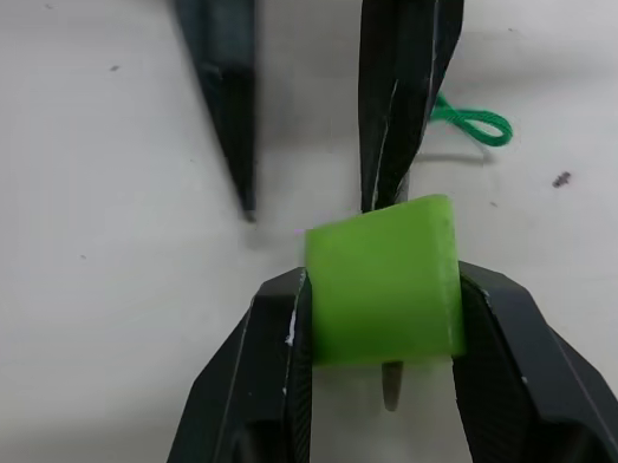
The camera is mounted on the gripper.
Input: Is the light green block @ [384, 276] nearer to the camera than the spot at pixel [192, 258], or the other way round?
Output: light green block @ [384, 276]
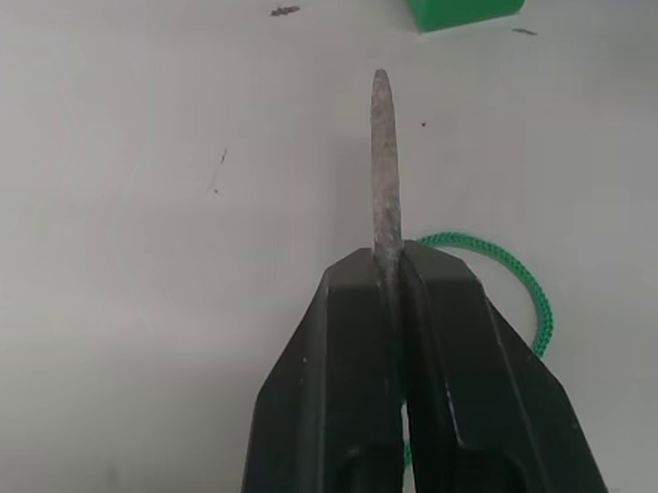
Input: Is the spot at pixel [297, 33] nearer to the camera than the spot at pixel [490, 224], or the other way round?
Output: spot at pixel [490, 224]
